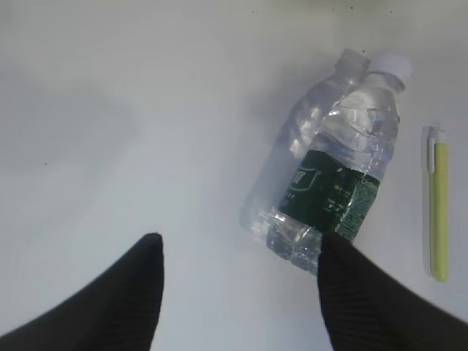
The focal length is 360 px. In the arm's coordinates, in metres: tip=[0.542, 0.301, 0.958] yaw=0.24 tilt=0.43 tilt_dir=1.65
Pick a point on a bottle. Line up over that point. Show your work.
Bottle: pixel (330, 194)
Where the gripper would land: (221, 212)
Error right in the picture: about 0.075 m
Error up in the picture: about 0.019 m
Picture right, in the arm's axes = (cos(yaw), sin(yaw)) = (cos(0.24), sin(0.24)) = (0.971, 0.238)
Picture up, in the arm's axes = (-sin(yaw), cos(yaw)) = (-0.238, 0.971)
Move = error right * picture right + error up * picture up = 0.075 * (0.971, 0.238) + 0.019 * (-0.238, 0.971) = (0.068, 0.036) m
Target = tip + move = (0.542, 0.301) + (0.068, 0.036) = (0.610, 0.337) m
Length of the move = sqrt(0.068^2 + 0.036^2) = 0.077 m
Lined up before moving (within 0.02 m)? 0.077 >= 0.02, so no
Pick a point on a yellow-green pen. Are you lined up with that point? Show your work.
Yellow-green pen: pixel (437, 148)
Where the gripper would land: (221, 212)
Error right in the picture: about 0.183 m
Error up in the picture: about 0.058 m
Picture right, in the arm's axes = (cos(yaw), sin(yaw)) = (cos(0.24), sin(0.24)) = (0.971, 0.238)
Picture up, in the arm's axes = (-sin(yaw), cos(yaw)) = (-0.238, 0.971)
Move = error right * picture right + error up * picture up = 0.183 * (0.971, 0.238) + 0.058 * (-0.238, 0.971) = (0.164, 0.100) m
Target = tip + move = (0.542, 0.301) + (0.164, 0.100) = (0.706, 0.401) m
Length of the move = sqrt(0.164^2 + 0.100^2) = 0.192 m
Lined up (within 0.02 m)? 0.192 >= 0.02, so no
